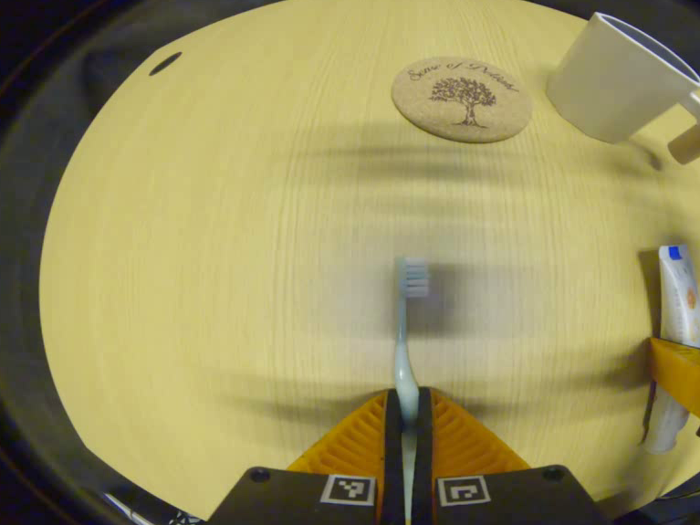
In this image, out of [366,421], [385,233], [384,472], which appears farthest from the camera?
[385,233]

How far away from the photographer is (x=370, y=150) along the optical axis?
0.164 metres

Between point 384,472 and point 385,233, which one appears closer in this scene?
point 384,472

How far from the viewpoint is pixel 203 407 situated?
163 mm

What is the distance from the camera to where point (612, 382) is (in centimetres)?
11.4

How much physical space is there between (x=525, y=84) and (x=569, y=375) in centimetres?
23.7

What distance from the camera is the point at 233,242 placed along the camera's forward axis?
6.80 inches

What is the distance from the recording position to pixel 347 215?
0.528ft

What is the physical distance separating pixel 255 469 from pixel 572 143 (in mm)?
255

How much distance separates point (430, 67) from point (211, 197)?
0.185 meters

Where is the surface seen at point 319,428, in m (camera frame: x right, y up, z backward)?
(-0.023, -0.109, -0.146)

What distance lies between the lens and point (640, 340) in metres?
0.113

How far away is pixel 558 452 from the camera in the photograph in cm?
11.4

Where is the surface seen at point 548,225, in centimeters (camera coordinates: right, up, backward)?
(11.2, 2.7, -13.9)

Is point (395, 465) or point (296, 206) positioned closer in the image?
point (395, 465)

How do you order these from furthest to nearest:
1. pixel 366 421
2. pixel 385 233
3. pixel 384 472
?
1. pixel 385 233
2. pixel 366 421
3. pixel 384 472

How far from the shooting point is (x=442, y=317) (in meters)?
0.143

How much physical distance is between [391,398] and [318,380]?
1.83 inches

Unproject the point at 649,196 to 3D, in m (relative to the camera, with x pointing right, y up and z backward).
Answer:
(0.212, 0.063, -0.124)

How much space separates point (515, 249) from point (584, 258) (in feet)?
0.158

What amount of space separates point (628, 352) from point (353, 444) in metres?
0.179

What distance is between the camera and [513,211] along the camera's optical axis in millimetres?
144

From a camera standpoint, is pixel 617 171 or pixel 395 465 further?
pixel 617 171
